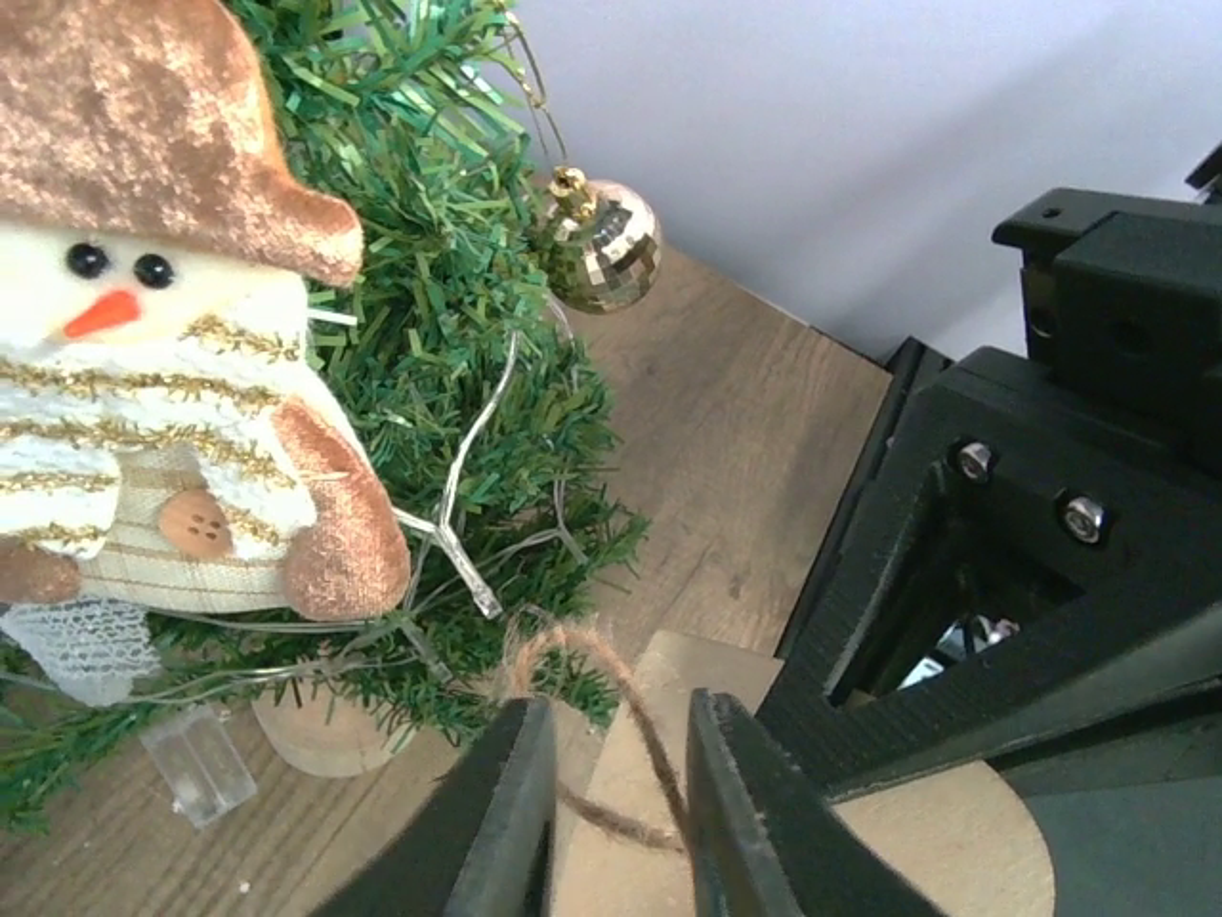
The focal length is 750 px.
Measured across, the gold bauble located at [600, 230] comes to 3.6 cm.
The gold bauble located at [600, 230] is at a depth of 21.5 cm.
